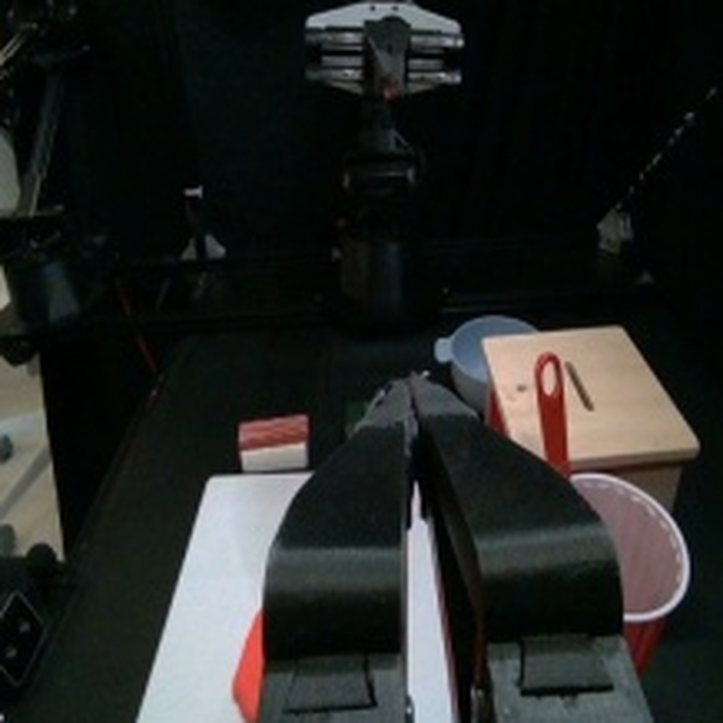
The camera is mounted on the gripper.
viewer distance to the surface at (674, 661) = 39.9 cm
estimated depth of the surface at (509, 694) = 6.8 cm
how much farther the surface at (668, 180) is than the surface at (363, 469) = 68.5 cm
the surface at (137, 625) depth estimate = 45.4 cm
estimated 3D distance, the surface at (137, 625) to the surface at (293, 631) = 44.6 cm
the surface at (54, 684) range from camera = 42.0 cm
camera range to the surface at (293, 631) = 7.2 cm
